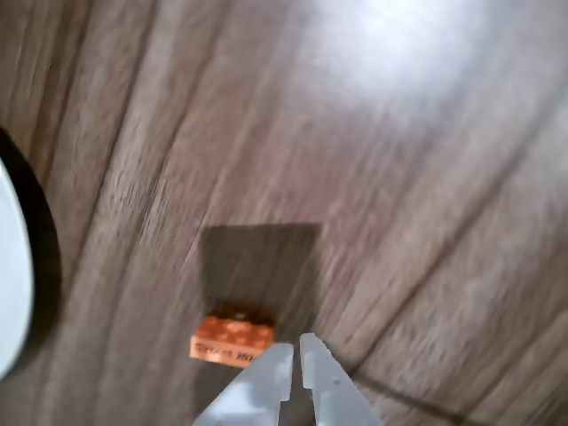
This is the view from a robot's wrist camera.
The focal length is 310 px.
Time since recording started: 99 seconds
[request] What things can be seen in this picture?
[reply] An orange toy brick, gripper tips, part of a round white object and a wood-grain surface.
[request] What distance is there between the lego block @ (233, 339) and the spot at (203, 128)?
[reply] 0.096 meters.
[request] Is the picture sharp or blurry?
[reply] Somewhat blurry
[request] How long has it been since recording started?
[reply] It has been 99 seconds since recording started.
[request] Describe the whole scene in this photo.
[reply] A camera looks down at a brown wood-grain surface, with the pale tips of a gripper at the bottom edge. A small orange toy brick with studs and dark printing on its side sits next to the gripper. Part of a round white object with a dark edge or shadow shows at the left.
